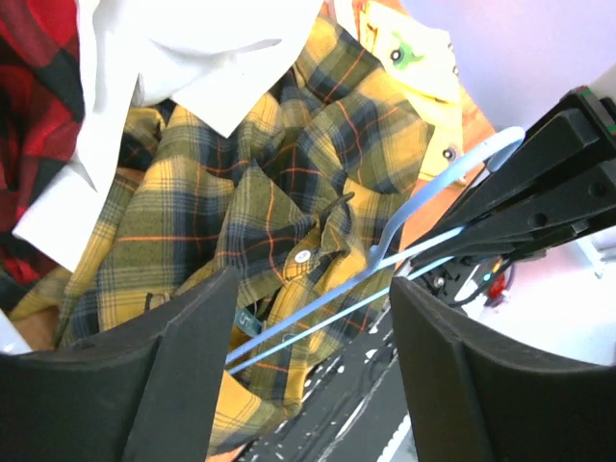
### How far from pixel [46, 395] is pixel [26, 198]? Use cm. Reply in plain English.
28.1 centimetres

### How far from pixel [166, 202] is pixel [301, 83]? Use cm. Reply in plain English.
26.6 centimetres

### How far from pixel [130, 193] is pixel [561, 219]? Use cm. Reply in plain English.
29.6 centimetres

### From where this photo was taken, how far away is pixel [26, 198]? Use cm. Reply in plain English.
It's about 26.7 centimetres away.

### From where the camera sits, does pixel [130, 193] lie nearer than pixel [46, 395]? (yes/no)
No

